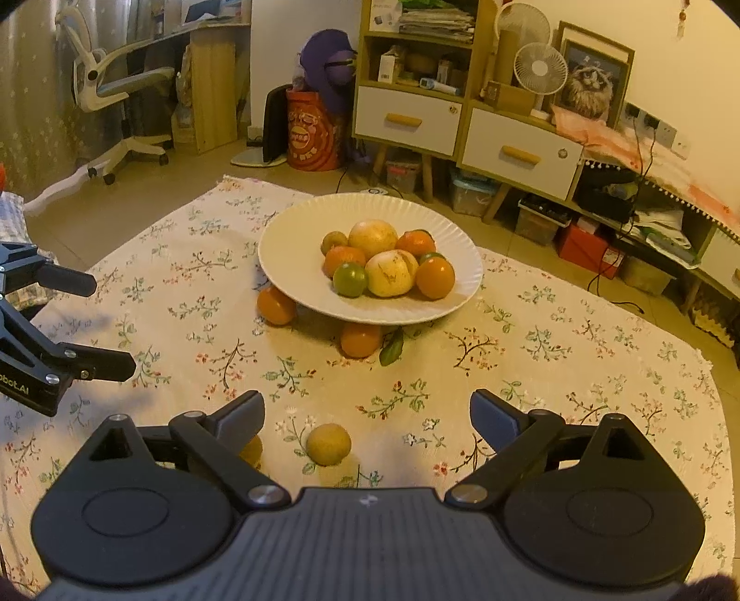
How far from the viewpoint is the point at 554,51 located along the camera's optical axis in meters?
0.714

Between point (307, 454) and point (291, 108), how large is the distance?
1352 mm

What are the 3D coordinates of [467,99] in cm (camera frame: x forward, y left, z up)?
(86.6, -30.5, 65.4)

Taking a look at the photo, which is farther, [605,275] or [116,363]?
[605,275]

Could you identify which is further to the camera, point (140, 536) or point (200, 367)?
point (200, 367)

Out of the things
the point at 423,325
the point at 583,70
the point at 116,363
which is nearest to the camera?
the point at 116,363

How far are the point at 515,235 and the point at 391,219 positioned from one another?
87.6 centimetres

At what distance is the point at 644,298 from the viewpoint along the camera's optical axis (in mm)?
908

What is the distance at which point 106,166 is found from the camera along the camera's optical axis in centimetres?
125.7

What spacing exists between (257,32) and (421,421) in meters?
1.841

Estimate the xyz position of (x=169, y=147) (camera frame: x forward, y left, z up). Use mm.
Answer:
(1539, 1108, 937)

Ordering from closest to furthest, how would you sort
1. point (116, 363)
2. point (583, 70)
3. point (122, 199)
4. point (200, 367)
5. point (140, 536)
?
point (140, 536) → point (116, 363) → point (200, 367) → point (583, 70) → point (122, 199)

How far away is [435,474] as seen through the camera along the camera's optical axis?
0.200 metres

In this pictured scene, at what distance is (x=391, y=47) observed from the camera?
924 millimetres

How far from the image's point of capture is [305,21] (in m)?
1.087

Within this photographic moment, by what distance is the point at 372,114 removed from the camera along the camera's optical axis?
40.32 inches

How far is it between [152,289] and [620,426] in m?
0.372

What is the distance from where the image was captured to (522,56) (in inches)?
30.70

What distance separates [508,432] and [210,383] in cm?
21.4

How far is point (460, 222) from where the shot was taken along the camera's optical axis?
1110 mm

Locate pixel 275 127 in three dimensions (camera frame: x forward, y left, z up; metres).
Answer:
(1.219, 0.370, 0.758)

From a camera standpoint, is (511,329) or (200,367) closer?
(200,367)

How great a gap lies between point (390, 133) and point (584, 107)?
28.14 inches
